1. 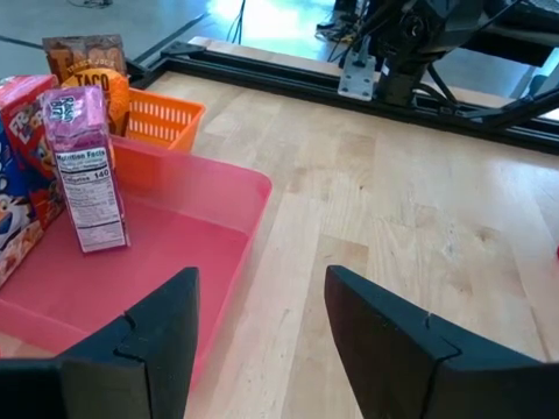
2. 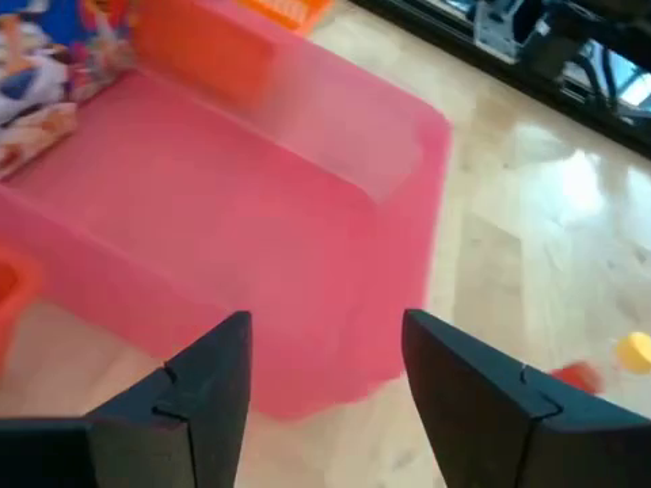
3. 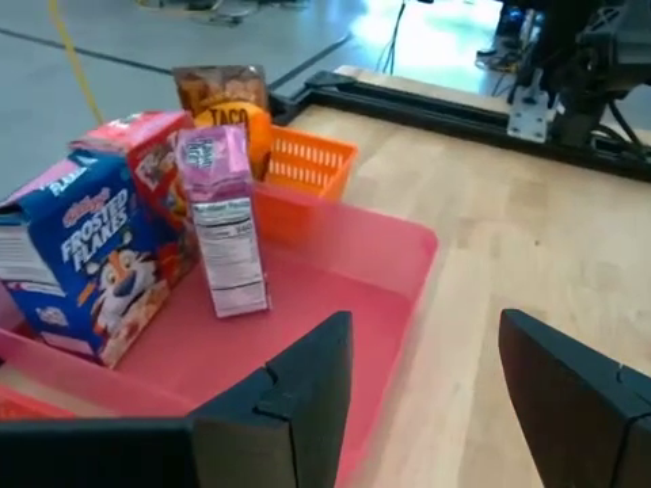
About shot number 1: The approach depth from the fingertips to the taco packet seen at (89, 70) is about 0.323 m.
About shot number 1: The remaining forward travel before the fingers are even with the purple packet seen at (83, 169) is 0.159 m.
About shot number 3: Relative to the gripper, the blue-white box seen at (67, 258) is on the left.
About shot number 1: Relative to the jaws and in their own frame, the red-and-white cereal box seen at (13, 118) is 0.167 m left, 0.027 m up and 0.186 m forward.
